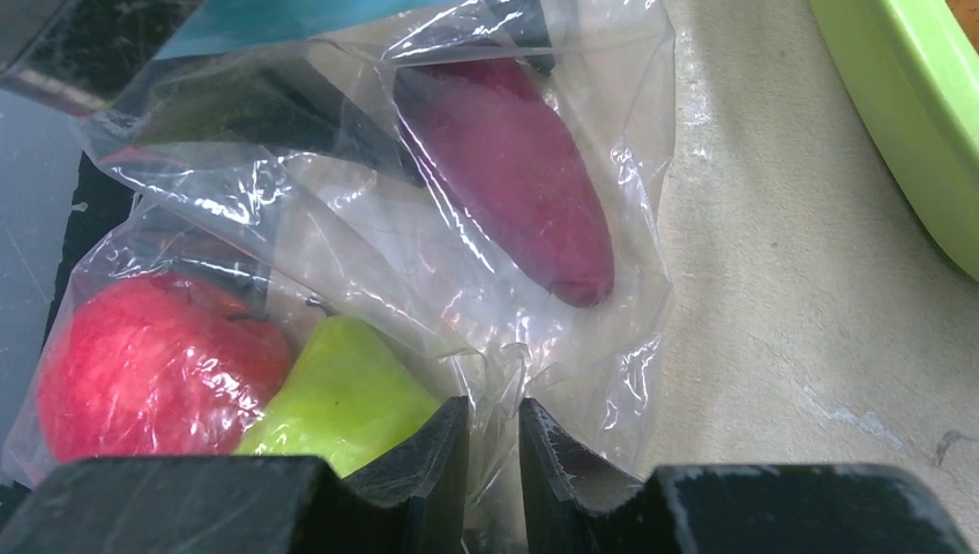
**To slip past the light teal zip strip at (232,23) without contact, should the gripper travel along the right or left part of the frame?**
right

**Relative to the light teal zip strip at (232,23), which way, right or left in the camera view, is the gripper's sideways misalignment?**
right

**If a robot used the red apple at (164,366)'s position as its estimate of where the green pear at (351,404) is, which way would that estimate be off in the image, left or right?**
left

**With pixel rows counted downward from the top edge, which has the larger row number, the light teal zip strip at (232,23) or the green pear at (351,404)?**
the green pear

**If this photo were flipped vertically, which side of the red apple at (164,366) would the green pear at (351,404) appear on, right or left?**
right

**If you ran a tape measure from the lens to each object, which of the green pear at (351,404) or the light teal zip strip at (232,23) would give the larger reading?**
the green pear

